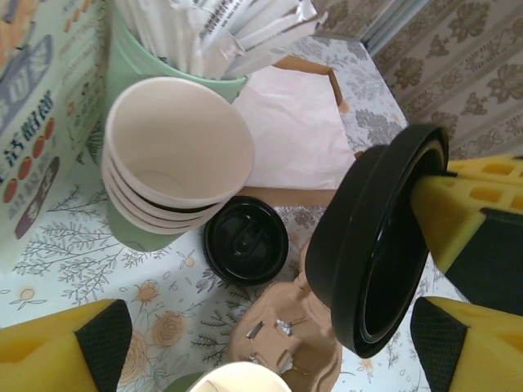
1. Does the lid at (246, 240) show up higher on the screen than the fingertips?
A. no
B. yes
B
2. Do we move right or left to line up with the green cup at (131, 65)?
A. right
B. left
B
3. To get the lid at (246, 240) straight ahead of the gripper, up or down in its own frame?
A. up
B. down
B
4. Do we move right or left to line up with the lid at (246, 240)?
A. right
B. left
B
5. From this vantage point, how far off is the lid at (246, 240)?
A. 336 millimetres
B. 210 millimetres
A
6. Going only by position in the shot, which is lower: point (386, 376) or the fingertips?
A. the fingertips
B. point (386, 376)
B
